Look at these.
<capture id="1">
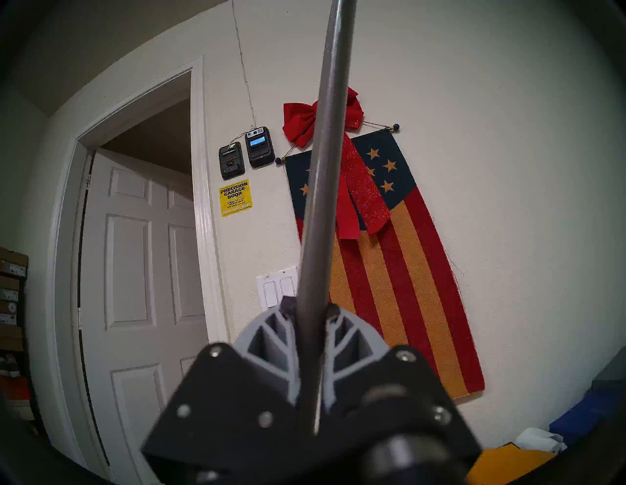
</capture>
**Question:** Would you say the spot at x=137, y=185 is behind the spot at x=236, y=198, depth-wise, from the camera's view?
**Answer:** Yes.

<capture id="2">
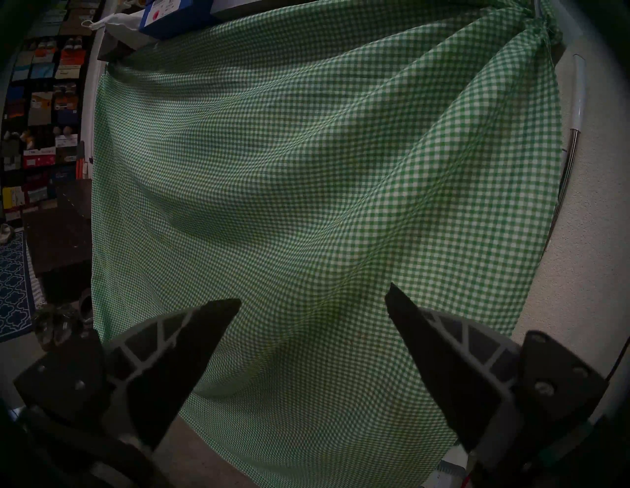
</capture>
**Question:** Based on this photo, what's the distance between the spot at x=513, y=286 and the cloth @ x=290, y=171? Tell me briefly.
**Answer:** Approximately 9.0 in.

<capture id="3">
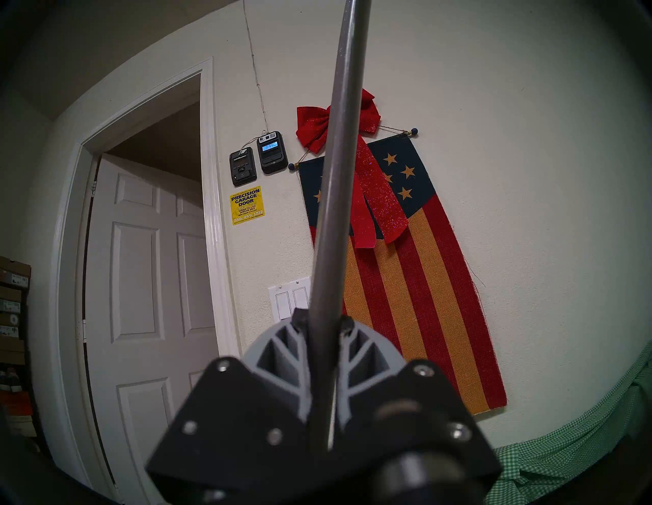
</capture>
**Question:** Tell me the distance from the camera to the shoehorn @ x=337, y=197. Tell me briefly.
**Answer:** Close to 4.2 in.

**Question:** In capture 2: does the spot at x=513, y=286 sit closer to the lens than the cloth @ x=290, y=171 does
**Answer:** Yes.

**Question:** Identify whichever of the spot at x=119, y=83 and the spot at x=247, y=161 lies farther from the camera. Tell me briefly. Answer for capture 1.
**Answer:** the spot at x=119, y=83

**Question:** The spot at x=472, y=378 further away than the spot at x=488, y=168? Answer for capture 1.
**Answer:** No.

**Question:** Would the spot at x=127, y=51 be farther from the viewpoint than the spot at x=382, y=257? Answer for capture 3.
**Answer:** Yes.

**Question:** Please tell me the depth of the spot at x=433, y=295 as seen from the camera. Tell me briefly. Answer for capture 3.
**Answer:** Close to 6.1 in.

